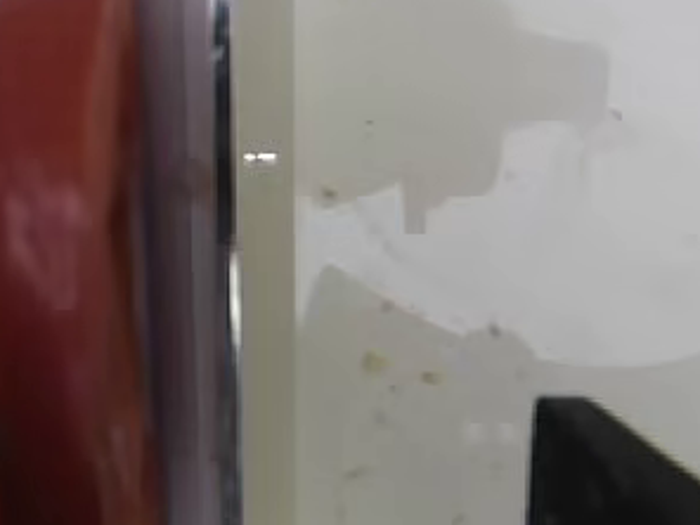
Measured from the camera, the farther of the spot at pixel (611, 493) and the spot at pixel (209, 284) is the spot at pixel (209, 284).
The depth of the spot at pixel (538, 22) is 171 mm.
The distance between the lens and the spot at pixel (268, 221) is 179 mm.
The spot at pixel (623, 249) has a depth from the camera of 184 mm.
